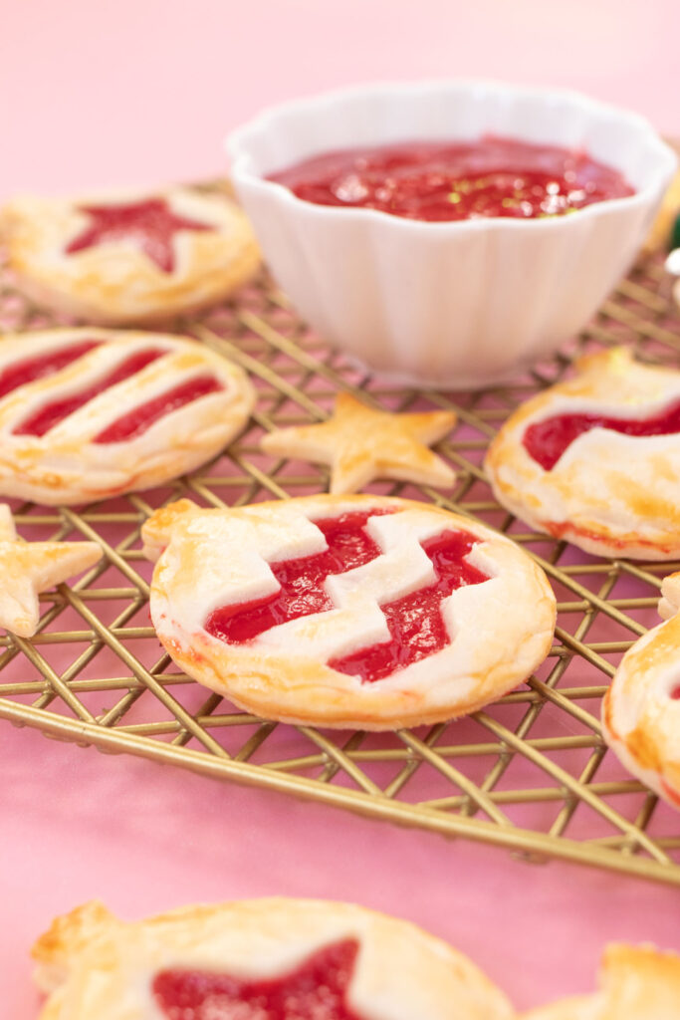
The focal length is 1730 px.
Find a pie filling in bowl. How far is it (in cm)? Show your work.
Pixel: (455, 180)
Opposite edges: (268, 177), (632, 189)
Size in pixels = √((632 - 268)² + (189 - 177)²) = 364 px
True size ≈ 9.6 cm
Depth = focal length · true size / size in pixels = 1730 · 9.6 / 364 = 45.6 cm
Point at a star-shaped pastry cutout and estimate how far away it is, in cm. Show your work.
Pixel: (369, 446)
Opposite edges: (261, 441), (453, 470)
Size in pixels = √((453 - 261)² + (470 - 441)²) = 194 px
True size ≈ 4.8 cm
Depth = focal length · true size / size in pixels = 1730 · 4.8 / 194 = 42.8 cm
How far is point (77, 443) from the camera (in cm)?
42.5
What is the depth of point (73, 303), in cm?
49.6
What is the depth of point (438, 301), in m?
0.434
